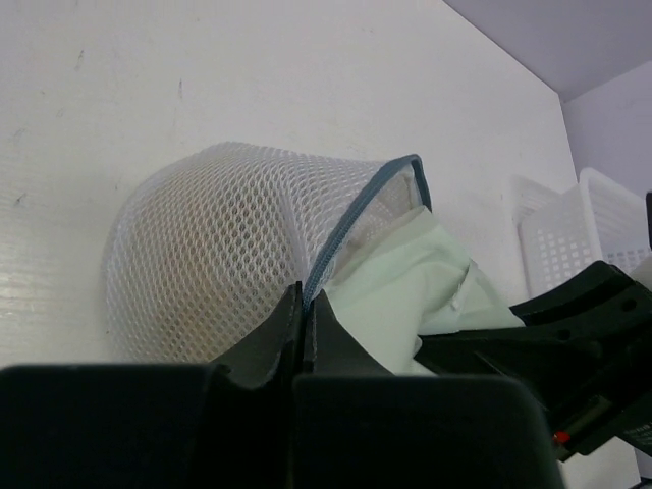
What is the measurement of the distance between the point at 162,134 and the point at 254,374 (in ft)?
0.827

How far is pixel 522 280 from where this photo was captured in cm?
53.0

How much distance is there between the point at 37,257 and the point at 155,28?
0.189 meters

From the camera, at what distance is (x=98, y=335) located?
22.7 centimetres

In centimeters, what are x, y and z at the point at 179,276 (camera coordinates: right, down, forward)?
(-6.3, 1.3, 17.4)

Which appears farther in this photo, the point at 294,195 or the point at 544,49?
the point at 544,49

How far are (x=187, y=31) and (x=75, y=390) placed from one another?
34.4 cm

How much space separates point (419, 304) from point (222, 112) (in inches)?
8.45

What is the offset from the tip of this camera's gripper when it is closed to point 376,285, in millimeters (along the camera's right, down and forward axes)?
(31, 1, 44)

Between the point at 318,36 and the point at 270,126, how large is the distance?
13.4 cm

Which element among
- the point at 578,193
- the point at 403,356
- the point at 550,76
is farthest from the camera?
the point at 550,76

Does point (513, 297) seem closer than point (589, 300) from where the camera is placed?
No

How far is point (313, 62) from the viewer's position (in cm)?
38.7

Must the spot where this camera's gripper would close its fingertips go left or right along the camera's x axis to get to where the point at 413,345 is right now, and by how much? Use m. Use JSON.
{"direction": "right", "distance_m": 0.053}

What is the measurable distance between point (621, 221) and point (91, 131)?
0.719 metres

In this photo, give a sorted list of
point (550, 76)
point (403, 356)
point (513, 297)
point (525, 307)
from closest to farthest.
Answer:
point (403, 356)
point (525, 307)
point (513, 297)
point (550, 76)

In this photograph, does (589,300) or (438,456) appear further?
(589,300)

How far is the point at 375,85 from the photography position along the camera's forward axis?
1.436ft

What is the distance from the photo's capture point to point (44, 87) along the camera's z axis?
0.241m

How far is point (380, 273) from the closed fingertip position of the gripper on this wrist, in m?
0.055

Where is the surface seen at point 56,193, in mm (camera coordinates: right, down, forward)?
(-157, -32, 231)

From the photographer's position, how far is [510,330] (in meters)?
0.215

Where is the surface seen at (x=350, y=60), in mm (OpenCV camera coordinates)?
(28, -198, 422)

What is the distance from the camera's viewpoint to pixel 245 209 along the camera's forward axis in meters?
0.167

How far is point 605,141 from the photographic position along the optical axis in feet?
2.488

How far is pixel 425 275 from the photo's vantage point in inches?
8.29

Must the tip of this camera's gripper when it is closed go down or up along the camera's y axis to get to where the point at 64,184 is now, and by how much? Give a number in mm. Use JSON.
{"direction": "up", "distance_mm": 55}
